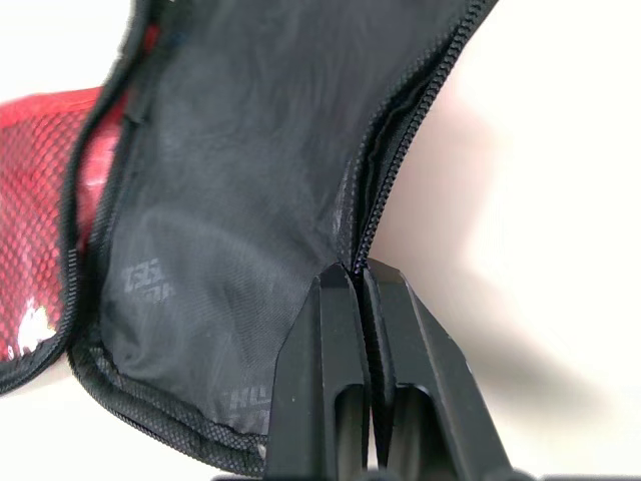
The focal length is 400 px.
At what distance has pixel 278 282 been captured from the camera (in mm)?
115

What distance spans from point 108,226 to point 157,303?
0.043 m

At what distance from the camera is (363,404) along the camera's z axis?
0.062 m

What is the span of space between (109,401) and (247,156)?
9.7cm

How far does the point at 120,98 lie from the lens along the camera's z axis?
16.6 cm

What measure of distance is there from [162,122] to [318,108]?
7.0 cm

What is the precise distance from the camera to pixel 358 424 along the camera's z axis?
6.2 cm

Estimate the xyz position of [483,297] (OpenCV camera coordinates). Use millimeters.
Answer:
(55, 18, 129)

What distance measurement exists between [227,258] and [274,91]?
2.43 inches

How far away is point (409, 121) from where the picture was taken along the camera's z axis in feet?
0.285

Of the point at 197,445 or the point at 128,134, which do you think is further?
the point at 128,134

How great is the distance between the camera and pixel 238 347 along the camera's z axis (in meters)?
0.118

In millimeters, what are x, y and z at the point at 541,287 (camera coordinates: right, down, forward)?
(73, 14, 128)

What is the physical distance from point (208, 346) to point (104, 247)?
66 mm

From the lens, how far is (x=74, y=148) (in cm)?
16.2

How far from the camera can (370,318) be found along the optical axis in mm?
73

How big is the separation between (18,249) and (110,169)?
5.0cm

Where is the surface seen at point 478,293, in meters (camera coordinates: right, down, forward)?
(0.053, 0.016, 0.130)

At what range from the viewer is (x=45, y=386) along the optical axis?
6.22 inches

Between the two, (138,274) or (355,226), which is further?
(138,274)

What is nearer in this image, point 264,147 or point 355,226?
point 355,226
